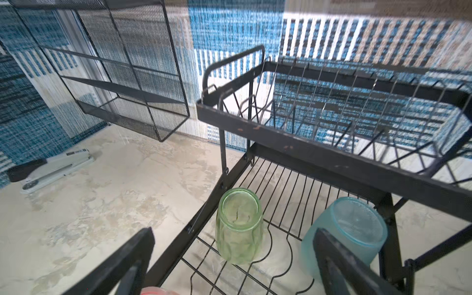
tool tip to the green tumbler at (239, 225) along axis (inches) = 3.8
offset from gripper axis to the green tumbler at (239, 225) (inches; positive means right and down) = 0.3, 4.1
